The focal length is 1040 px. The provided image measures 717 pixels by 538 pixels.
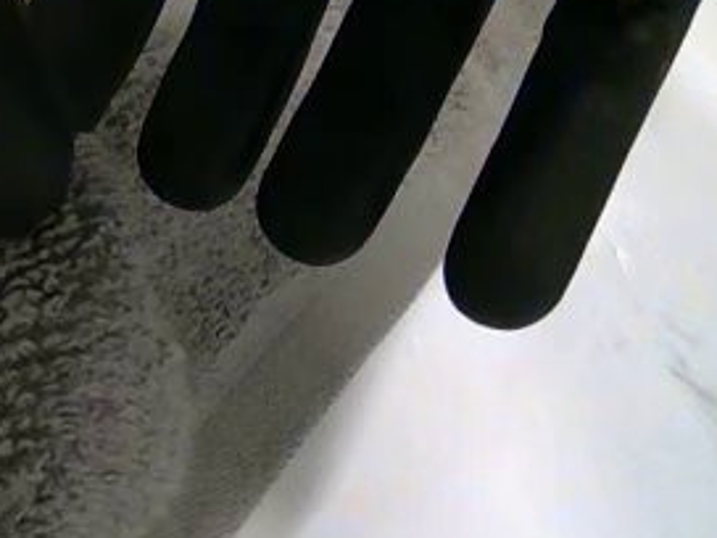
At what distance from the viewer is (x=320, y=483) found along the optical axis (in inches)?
6.95

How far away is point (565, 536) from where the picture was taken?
21.2 centimetres

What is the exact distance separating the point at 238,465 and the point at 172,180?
0.054 meters

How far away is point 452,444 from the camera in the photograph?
0.205 metres

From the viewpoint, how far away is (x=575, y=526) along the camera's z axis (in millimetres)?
216

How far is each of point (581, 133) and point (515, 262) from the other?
0.052 ft

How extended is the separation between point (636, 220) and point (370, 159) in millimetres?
201

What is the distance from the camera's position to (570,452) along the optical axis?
0.229 metres

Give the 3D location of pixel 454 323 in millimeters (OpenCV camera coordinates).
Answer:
(20, 12, 228)

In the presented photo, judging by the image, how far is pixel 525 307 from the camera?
122mm

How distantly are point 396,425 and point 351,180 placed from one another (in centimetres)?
8.0

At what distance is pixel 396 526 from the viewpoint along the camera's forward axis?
0.183 m

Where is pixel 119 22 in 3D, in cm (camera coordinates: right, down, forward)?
(-3.0, -3.1, 13.0)

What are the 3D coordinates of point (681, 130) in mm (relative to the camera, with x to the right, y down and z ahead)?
(110, -48, 382)

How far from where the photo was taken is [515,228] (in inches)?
4.71

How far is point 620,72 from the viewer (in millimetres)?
121
